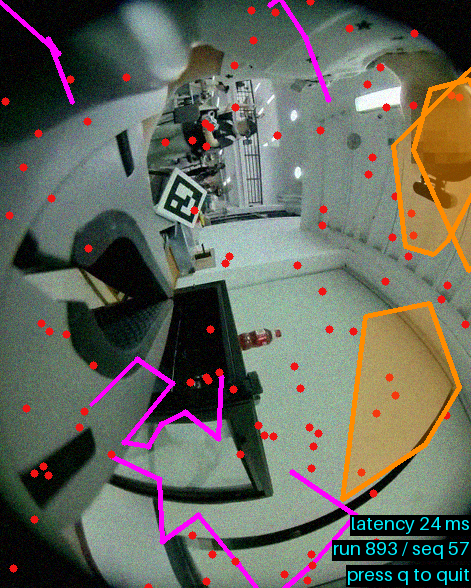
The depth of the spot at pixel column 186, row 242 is 104 cm.
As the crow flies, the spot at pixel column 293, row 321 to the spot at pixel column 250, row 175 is 666 cm.
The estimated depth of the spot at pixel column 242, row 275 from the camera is 133 cm.
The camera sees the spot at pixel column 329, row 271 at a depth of 151 cm.
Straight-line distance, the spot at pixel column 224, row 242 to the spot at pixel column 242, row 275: 82 cm.
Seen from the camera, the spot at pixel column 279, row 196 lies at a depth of 547 cm.
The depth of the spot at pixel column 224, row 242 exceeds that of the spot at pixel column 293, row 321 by 88 cm.
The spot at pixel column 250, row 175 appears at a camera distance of 490 cm.
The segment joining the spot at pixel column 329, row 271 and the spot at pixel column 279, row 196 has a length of 587 cm.
